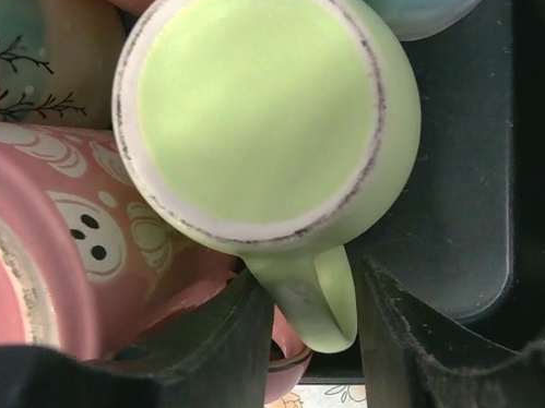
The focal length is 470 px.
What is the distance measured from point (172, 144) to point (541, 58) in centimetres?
14.0

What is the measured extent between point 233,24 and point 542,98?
126 mm

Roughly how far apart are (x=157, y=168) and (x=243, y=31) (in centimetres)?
3.2

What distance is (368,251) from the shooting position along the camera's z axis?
0.195 meters

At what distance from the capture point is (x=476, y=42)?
17.7cm

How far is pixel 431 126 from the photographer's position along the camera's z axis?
7.26 inches

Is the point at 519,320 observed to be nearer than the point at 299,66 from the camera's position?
No

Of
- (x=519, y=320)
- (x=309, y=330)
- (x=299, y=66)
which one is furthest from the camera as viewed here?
(x=519, y=320)

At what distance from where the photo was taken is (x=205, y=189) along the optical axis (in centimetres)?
9.5

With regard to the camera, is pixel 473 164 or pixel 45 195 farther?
pixel 473 164

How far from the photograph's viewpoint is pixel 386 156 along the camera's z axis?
89 mm

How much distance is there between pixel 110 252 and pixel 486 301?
0.152 metres

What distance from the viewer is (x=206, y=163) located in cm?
9.5

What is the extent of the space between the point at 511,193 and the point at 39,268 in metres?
0.165

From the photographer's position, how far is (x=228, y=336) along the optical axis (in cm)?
8.5

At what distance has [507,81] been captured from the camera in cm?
17.6

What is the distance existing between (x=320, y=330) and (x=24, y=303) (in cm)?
6.9

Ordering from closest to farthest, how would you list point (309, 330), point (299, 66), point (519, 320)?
1. point (299, 66)
2. point (309, 330)
3. point (519, 320)

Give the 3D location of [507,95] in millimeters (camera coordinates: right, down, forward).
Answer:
(92, -43, 177)

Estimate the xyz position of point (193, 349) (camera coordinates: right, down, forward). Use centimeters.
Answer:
(-1.2, 2.3, 7.6)

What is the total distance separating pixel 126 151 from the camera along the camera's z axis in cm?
9.8

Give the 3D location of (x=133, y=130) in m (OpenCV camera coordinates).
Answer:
(-0.027, -0.015, 0.097)

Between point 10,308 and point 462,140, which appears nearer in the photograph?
point 10,308
